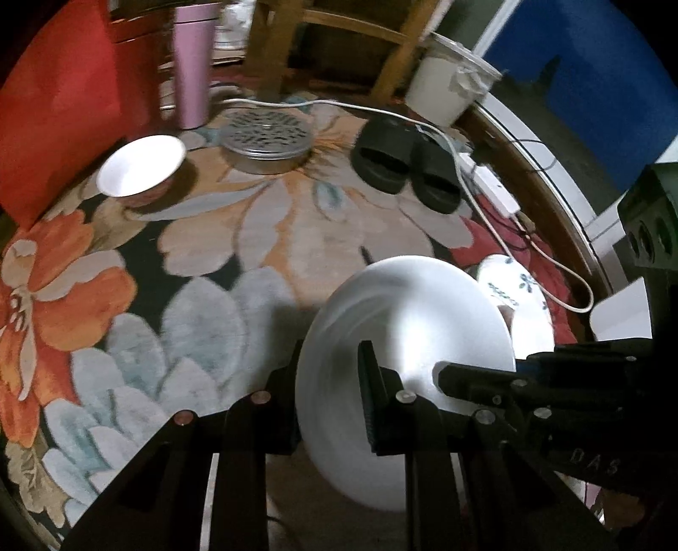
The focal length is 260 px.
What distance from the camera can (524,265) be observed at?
43.1 cm

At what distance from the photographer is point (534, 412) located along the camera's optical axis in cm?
6.2

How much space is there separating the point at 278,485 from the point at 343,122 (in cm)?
56.2

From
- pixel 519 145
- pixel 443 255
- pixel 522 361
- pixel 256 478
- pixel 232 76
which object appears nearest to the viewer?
pixel 256 478

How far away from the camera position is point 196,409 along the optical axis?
0.600ft

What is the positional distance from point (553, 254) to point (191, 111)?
33.30 inches

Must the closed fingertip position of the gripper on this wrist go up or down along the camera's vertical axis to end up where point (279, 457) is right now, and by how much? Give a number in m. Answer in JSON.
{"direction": "down", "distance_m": 0.118}

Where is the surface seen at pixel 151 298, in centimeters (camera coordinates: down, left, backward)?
(1.5, 18.4, -21.0)

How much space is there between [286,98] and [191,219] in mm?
360

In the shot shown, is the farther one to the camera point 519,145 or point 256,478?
point 519,145

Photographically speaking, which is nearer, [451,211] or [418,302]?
[418,302]

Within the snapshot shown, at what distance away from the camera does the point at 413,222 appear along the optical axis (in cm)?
36.5

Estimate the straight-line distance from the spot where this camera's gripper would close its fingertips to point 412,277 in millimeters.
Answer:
52

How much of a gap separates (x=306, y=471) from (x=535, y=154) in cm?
84.4

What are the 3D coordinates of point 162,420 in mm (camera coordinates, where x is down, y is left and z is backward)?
(121, 154, -167)

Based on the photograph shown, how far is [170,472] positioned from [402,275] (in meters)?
0.115

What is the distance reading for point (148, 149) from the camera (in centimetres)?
23.7

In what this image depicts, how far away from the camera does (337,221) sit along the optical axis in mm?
321

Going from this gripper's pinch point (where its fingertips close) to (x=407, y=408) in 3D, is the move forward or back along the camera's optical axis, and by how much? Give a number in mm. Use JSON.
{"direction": "back", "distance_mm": 58}

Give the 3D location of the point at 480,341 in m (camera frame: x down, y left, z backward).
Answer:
(0.031, -0.074, -0.119)

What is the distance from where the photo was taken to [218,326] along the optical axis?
222 millimetres

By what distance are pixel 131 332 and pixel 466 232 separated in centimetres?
48.3

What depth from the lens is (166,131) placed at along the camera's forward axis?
30.9cm

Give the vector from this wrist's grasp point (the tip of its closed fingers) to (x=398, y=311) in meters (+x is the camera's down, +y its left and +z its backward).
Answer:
(-0.020, -0.032, -0.005)

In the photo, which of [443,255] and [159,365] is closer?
[159,365]

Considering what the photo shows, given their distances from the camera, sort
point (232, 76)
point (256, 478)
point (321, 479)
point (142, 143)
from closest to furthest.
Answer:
1. point (256, 478)
2. point (321, 479)
3. point (142, 143)
4. point (232, 76)

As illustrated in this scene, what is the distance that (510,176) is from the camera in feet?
1.886
